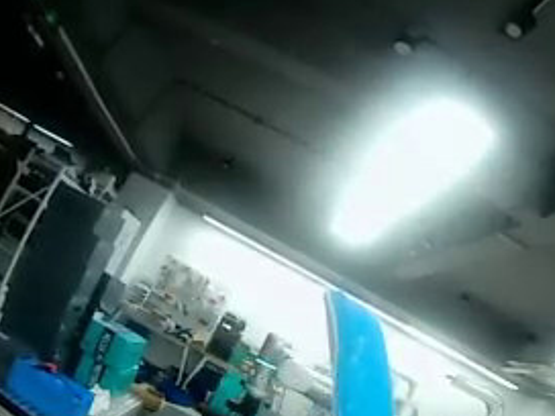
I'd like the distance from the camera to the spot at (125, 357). 1.82 meters or so.
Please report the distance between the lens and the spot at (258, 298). About 4.83 meters.
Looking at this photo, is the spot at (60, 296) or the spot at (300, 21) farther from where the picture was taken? The spot at (300, 21), by depth.
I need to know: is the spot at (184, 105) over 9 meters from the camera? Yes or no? No
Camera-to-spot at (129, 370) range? 1.90 meters from the camera.
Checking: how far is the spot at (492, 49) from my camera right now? I'd say 1.66 meters.
